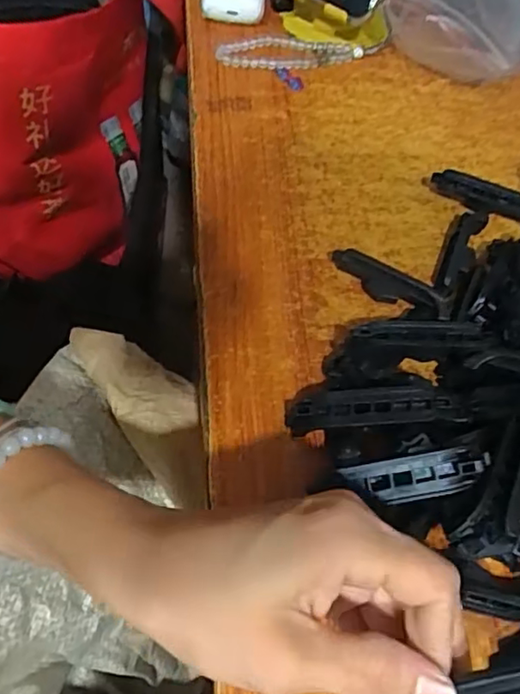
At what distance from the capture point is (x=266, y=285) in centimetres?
34.4

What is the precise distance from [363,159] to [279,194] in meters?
0.07

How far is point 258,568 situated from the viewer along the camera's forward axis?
18.0 centimetres

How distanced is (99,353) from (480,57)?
36.2cm

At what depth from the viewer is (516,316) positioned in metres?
0.30

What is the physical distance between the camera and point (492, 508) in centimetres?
24.6

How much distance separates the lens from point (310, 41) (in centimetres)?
47.4

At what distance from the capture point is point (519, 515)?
0.794 ft

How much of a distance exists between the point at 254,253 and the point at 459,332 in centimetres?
13.0

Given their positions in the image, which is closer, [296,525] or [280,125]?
[296,525]

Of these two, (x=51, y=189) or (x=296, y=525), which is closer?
(x=296, y=525)

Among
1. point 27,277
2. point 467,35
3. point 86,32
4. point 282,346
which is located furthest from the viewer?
point 27,277

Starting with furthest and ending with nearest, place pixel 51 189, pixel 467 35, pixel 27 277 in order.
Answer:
1. pixel 27 277
2. pixel 51 189
3. pixel 467 35

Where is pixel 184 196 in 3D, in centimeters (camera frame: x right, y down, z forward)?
(-15.0, -30.4, 119.5)

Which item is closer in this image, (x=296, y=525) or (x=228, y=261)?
(x=296, y=525)

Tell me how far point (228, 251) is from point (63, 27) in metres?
0.28

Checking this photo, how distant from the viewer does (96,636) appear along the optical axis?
400 millimetres

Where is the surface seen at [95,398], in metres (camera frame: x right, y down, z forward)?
(-0.105, 0.033, 0.388)

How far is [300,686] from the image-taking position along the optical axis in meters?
0.17

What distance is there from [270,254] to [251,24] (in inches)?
9.51

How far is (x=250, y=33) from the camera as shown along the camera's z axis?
476 millimetres

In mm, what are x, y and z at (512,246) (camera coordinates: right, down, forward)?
(155, -62, 357)

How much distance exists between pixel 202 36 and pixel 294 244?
22.7 centimetres
